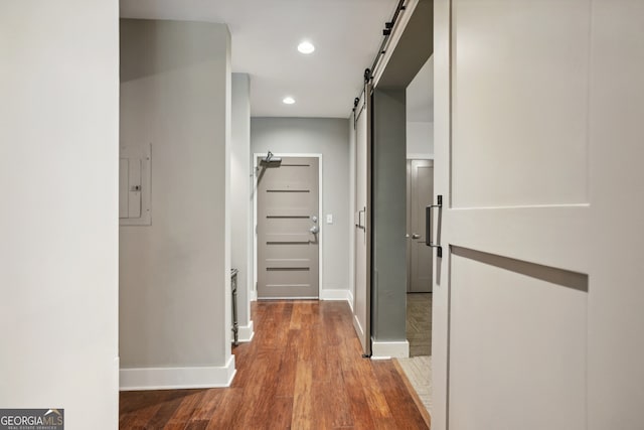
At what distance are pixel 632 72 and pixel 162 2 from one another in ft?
7.90

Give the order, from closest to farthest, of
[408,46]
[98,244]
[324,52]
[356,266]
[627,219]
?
[627,219] < [98,244] < [408,46] < [324,52] < [356,266]

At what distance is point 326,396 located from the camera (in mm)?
2186

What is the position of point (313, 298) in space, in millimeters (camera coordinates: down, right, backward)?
(1175, -120, -4855)

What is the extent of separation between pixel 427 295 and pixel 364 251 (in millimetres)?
2532

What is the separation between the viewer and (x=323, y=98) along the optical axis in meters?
3.90

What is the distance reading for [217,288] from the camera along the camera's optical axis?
2.38 meters

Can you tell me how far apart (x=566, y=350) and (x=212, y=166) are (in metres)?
2.17

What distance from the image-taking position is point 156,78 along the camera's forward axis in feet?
7.68

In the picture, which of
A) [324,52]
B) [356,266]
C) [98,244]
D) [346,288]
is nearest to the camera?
[98,244]

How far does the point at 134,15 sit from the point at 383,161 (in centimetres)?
204

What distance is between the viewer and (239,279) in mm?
3215

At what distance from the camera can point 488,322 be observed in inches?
39.9

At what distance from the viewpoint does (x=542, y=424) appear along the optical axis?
770 millimetres

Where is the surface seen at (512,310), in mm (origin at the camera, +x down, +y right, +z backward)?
(248, 495, -896)

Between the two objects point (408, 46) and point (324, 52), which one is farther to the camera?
point (324, 52)

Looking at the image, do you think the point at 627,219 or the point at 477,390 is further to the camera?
the point at 477,390

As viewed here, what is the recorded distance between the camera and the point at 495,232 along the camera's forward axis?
950 mm

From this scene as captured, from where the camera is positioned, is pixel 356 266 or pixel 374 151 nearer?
pixel 374 151

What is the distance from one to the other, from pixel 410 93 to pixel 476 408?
3456 millimetres

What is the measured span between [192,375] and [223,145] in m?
1.58

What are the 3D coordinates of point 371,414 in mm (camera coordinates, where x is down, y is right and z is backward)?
(1145, 286, -1983)

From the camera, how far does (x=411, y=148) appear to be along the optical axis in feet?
16.8
